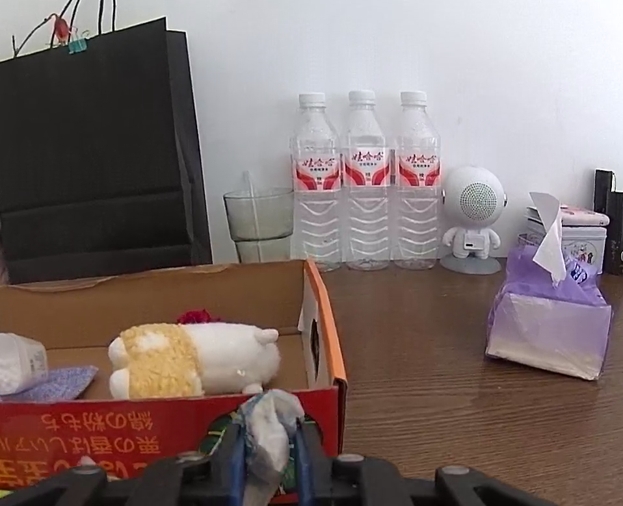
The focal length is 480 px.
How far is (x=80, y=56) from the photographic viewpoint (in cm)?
49.5

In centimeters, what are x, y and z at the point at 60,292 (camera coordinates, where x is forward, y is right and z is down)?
(41.5, -23.8, 3.2)

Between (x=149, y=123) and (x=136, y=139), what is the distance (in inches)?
0.98

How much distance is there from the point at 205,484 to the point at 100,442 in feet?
0.492

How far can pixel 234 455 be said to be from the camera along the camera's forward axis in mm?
102

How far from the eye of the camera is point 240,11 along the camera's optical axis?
1.900ft

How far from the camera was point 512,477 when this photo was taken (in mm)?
244

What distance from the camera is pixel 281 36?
590 millimetres

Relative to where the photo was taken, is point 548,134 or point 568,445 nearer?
point 568,445

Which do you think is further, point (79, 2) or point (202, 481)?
point (79, 2)

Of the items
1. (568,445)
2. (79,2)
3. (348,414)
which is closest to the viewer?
(568,445)

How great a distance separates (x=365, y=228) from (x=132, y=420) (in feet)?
1.466

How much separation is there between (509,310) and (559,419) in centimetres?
9.6

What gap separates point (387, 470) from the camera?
0.087 m

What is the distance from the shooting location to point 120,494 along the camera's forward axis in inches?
3.02

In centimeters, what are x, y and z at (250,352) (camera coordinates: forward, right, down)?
(32.6, -4.2, 6.8)

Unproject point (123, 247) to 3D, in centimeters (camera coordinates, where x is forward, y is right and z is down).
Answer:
(54.1, -22.1, -1.1)

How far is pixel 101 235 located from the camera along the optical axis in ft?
1.763

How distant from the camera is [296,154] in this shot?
58.9 centimetres

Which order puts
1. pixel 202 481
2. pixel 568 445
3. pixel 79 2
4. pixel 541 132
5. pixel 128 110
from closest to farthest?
pixel 202 481
pixel 568 445
pixel 128 110
pixel 79 2
pixel 541 132

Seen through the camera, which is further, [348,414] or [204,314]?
[204,314]

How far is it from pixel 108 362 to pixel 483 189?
1.548ft

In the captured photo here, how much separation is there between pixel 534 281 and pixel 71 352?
42.0cm
